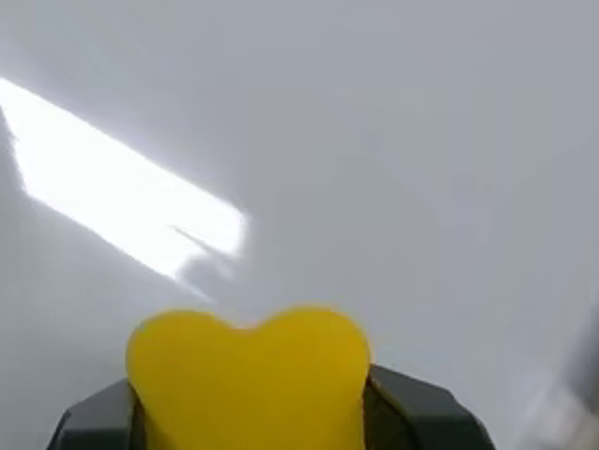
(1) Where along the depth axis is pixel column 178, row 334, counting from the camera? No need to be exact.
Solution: 90 millimetres
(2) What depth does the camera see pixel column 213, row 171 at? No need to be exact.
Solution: 164 millimetres
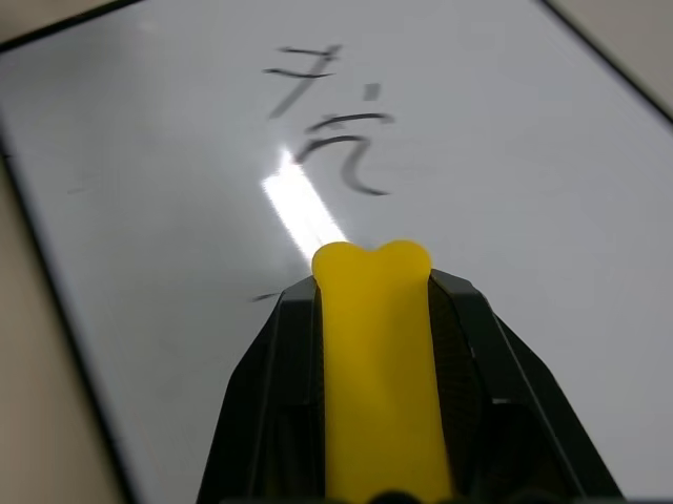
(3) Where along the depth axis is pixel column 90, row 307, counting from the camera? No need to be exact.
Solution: 117 millimetres
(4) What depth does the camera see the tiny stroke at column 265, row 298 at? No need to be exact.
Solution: 119 millimetres
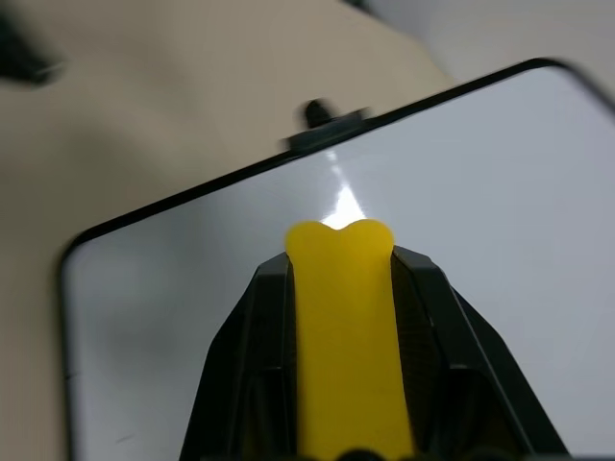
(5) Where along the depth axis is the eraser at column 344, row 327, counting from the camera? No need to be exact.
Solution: 87 millimetres
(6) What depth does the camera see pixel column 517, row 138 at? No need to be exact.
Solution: 130 millimetres
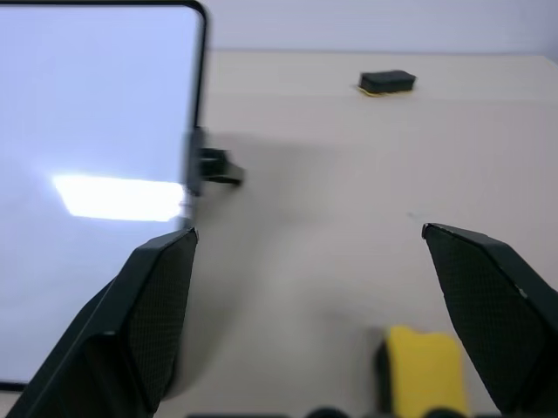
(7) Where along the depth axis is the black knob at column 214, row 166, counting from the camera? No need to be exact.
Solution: 180 millimetres
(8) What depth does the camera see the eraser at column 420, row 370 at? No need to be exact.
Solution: 151 millimetres
